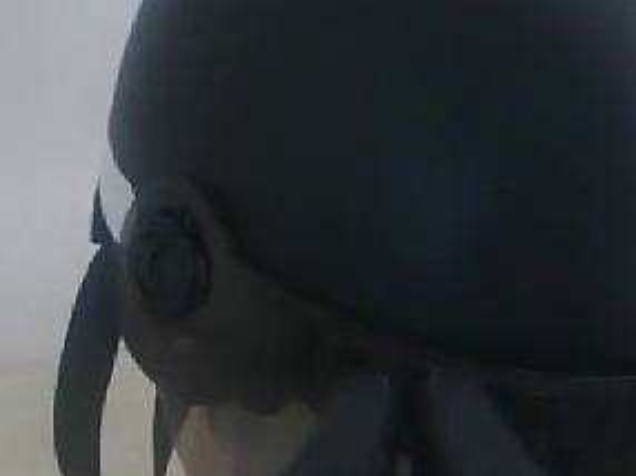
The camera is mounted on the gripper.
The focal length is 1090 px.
<question>Who is nearer to the camera, pixel (461, 463) or pixel (27, 405)?</question>
<answer>pixel (461, 463)</answer>
<question>Who is nearer to the camera, pixel (10, 36) or pixel (3, 319)?</question>
<answer>pixel (10, 36)</answer>
<question>Pixel (123, 428): more than 330 mm from the lens or not?</question>
<answer>yes</answer>
<question>Is distance camera to pixel (52, 181) smaller than 1800 mm?</question>
<answer>yes</answer>
<question>Pixel (5, 187) — depth? (in mm)</question>
<answer>742 mm</answer>
<question>How far is pixel (3, 319) from pixel (5, 187)? (in mm)</question>
<answer>104 mm</answer>
